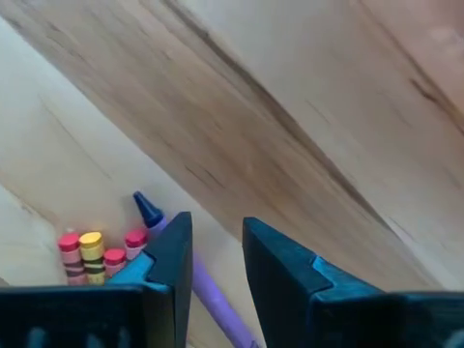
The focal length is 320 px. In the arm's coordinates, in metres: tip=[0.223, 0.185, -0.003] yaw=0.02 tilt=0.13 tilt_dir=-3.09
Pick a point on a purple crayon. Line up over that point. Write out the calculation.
Purple crayon: pixel (204, 282)
Spot straight below the gripper: (226, 218)
Offset right in the picture ≈ -0.008 m
Offset up in the picture ≈ -0.029 m
Picture right, in the arm's axes = (cos(yaw), sin(yaw)) = (cos(0.02), sin(0.02)) = (1.000, 0.020)
Picture up, in the arm's axes = (-sin(yaw), cos(yaw)) = (-0.020, 1.000)
Move = offset right × picture right + offset up × picture up = -0.008 × (1.000, 0.020) + (-0.029) × (-0.020, 1.000) = (-0.007, -0.029) m
New position = tip + move = (0.223, 0.185) + (-0.007, -0.029) = (0.216, 0.156) m
Distance to move = √((-0.007)² + (-0.029)²) = 0.030 m
Lined up already (within 0.02 m)? 0.030 ≥ 0.02, so no
